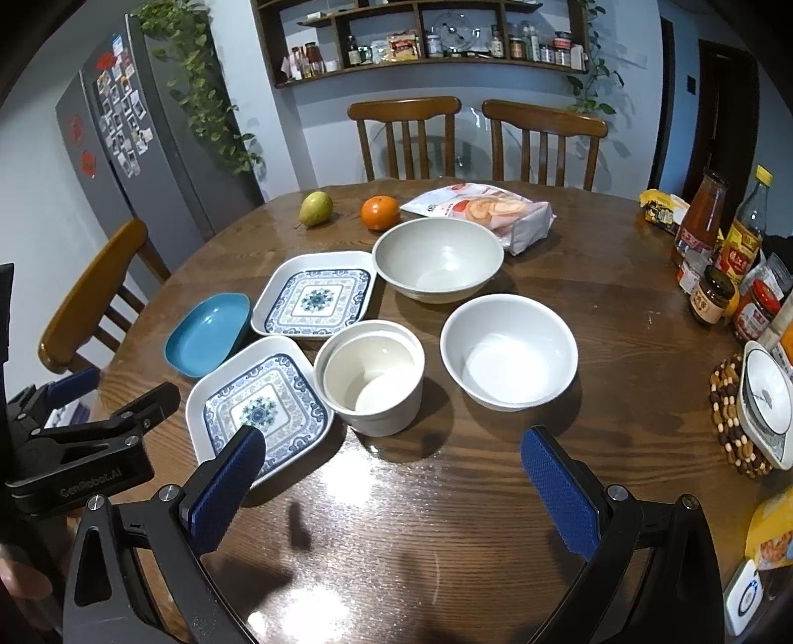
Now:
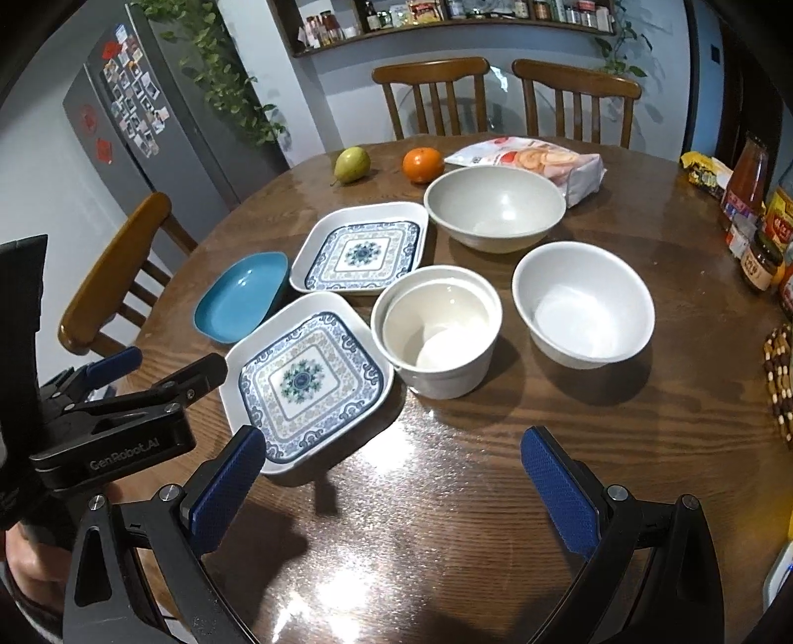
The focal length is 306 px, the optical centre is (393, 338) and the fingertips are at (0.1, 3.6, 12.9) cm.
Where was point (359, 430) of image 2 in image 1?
[304, 461]
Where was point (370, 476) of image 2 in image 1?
[314, 500]
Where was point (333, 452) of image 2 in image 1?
[282, 479]
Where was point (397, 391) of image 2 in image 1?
[338, 428]
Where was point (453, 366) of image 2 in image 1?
[377, 411]
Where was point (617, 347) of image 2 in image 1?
[540, 391]
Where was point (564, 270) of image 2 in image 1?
[496, 320]
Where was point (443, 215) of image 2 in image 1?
[388, 268]
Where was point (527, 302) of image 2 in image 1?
[457, 351]
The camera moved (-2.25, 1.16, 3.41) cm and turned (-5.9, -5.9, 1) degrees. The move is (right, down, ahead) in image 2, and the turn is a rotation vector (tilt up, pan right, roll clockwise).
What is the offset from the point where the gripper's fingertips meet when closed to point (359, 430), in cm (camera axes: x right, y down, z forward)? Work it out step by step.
Same point in image 1: (304, 461)
Lens distortion: too large to triangulate
Depth by eye ≈ 22.3 cm
Right of the camera ≈ -2.6 cm
Down from the camera ≈ 6.9 cm
Offset = (right, down, depth) - fingertips = (-2.6, 6.9, 22.3) - (0.1, 3.6, 12.9) = (-2.7, 3.3, 9.4) cm
Between the fingers? no
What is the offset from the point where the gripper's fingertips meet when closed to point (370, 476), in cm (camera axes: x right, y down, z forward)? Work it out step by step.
Same point in image 1: (314, 500)
Lens distortion: too large to triangulate
Depth by eye ≈ 20.2 cm
Right of the camera ≈ -1.7 cm
Down from the camera ≈ 9.8 cm
Offset = (right, down, depth) - fingertips = (-1.7, 9.8, 20.2) - (0.1, 3.6, 12.9) = (-1.8, 6.2, 7.3) cm
Between the fingers? no
